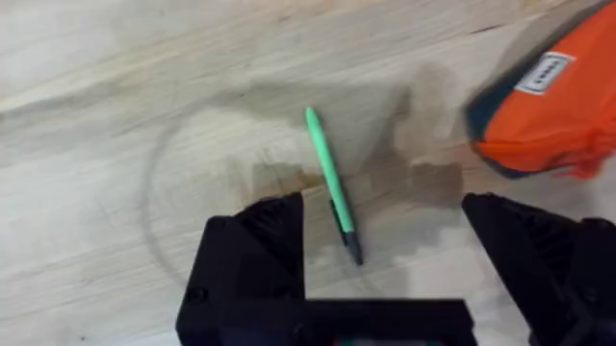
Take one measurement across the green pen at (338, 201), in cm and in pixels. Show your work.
Physical size: about 14.7 cm
Opposite edges: (308, 107), (359, 265)
Apparent size = sqrt((359 - 308)^2 + (265 - 107)^2) = 166 px
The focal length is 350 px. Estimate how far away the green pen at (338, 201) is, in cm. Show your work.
Distance = focal length * physical size / apparent size = 350 * 14.7 / 166 = 31.0 cm
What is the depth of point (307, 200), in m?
0.312
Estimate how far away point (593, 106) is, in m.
0.227
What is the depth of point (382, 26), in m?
0.302
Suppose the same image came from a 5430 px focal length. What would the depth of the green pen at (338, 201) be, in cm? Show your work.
Distance = focal length * physical size / apparent size = 5430 * 14.7 / 166 = 480.8 cm
